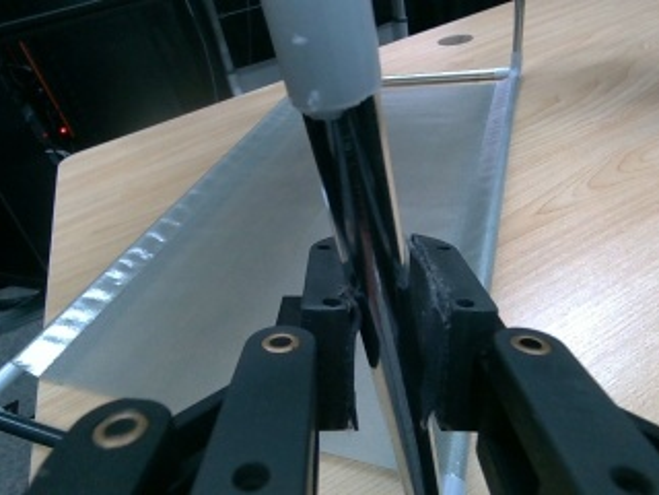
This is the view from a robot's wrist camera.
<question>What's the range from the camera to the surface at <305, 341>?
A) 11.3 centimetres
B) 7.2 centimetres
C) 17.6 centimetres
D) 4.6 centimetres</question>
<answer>B)</answer>
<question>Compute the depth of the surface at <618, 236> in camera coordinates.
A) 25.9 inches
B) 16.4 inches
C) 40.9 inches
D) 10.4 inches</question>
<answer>D)</answer>
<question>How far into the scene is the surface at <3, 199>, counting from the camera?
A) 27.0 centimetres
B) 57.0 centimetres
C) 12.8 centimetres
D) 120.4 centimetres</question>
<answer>D)</answer>
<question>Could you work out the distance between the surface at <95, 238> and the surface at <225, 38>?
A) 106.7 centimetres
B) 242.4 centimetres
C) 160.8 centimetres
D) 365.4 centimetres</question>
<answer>C)</answer>
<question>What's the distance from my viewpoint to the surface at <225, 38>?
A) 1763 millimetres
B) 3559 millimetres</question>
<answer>A)</answer>
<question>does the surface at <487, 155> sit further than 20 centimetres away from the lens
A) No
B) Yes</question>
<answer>B)</answer>
